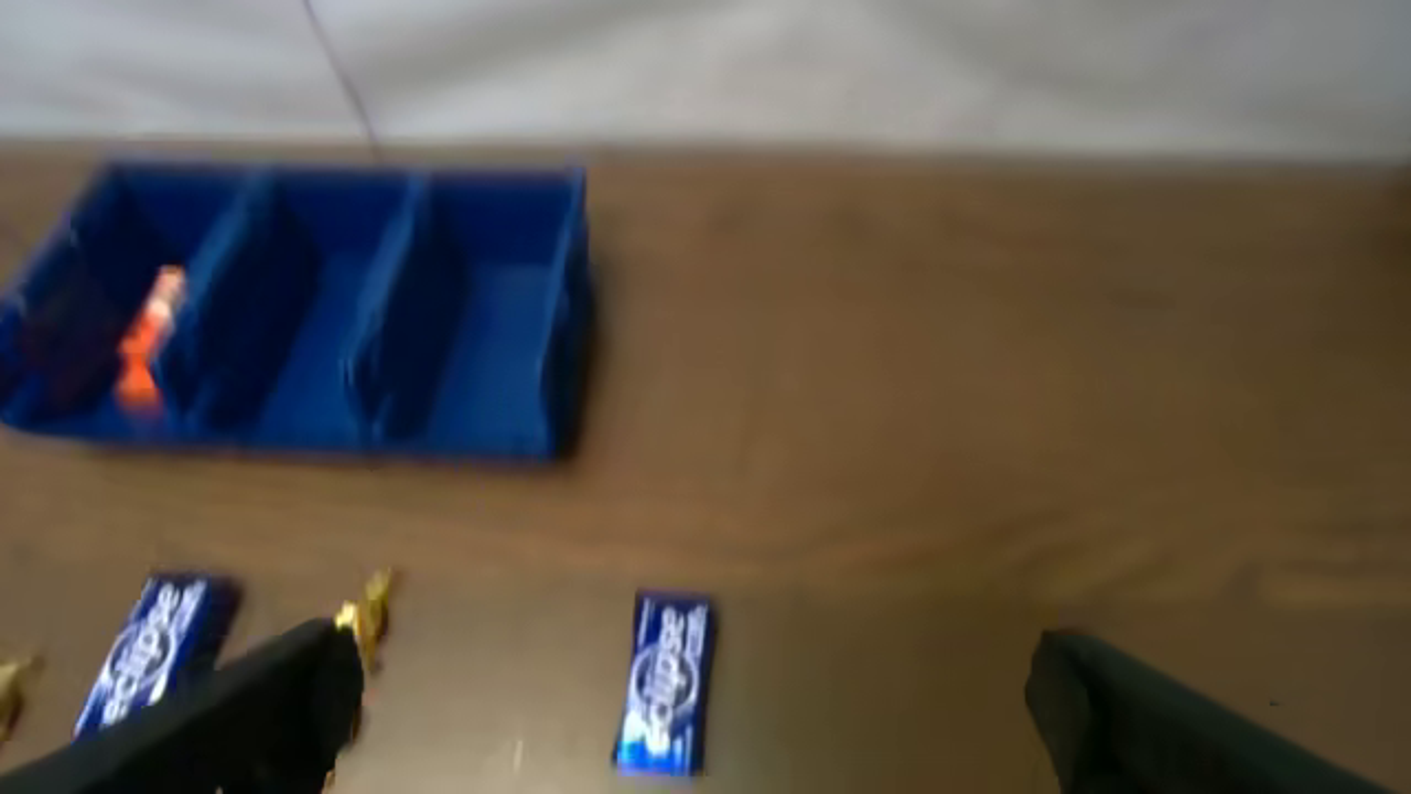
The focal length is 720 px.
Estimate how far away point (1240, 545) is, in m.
0.379
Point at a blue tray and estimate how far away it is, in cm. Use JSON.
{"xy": [384, 320], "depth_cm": 37.2}
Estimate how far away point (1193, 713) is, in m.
0.075
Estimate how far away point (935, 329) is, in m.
0.459
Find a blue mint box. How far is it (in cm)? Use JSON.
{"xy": [673, 627], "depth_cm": 33.6}
